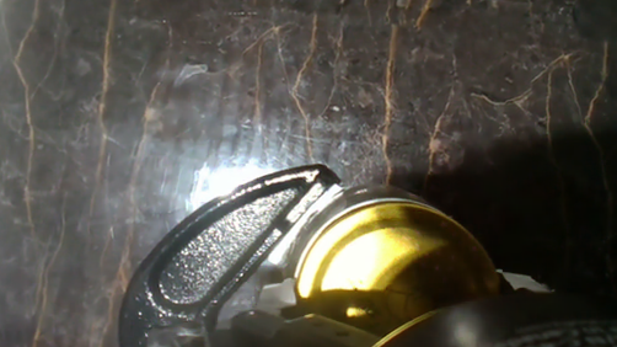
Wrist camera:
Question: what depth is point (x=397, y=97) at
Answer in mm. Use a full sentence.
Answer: The distance between the lens and point (x=397, y=97) is 283 mm.

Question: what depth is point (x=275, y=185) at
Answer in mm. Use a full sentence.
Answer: The distance between the lens and point (x=275, y=185) is 268 mm.

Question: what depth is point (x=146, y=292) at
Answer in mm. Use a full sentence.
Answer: The distance between the lens and point (x=146, y=292) is 266 mm.

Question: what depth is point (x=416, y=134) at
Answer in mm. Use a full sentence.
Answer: The distance between the lens and point (x=416, y=134) is 282 mm.

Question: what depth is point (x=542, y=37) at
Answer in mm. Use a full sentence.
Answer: The distance between the lens and point (x=542, y=37) is 284 mm.

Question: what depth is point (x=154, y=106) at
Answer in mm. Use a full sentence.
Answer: The distance between the lens and point (x=154, y=106) is 283 mm.

